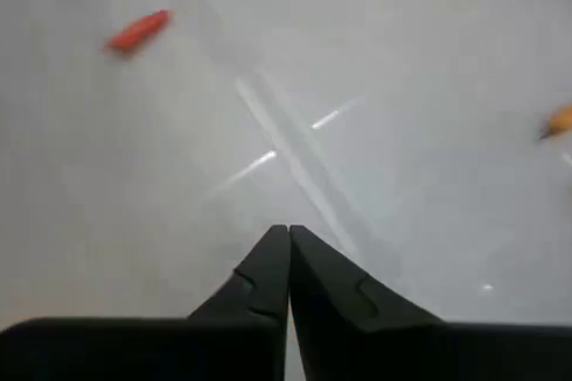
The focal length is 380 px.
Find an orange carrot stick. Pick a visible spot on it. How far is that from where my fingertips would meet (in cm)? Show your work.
Where the fingertips would meet: at (290, 238), depth ≈ 10.9 cm
Orange carrot stick: at (140, 30), depth ≈ 30.8 cm
Forward = object depth - fingertip depth = 30.8 - 10.9 = 19.9 cm
Right of the fingertips ≈ -10.3 cm
Down from the fingertips ≈ -13.5 cm
Total distance = √(forward² + right² + down²) = √(19.9² + (-10.3)² + (-13.5)²) = 26.2 cm
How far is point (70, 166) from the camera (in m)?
0.297
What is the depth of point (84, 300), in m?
0.278
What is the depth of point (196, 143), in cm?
29.7
